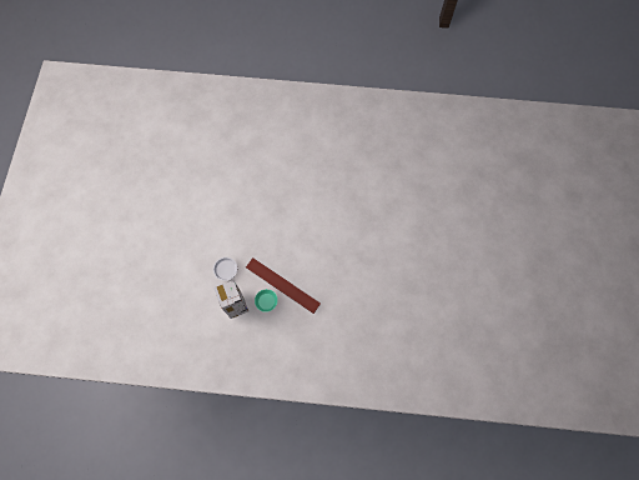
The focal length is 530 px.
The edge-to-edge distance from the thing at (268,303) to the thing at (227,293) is 0.018 m.
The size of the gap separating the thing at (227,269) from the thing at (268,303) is 0.068 m.
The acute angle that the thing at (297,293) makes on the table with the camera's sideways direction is 34°.
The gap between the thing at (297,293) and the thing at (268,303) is 0.013 m.
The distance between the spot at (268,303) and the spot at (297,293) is 0.068 m.
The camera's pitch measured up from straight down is 19°.
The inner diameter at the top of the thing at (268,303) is 0.050 m.
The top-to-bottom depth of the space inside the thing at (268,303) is 0.012 m.
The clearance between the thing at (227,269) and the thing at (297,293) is 0.018 m.
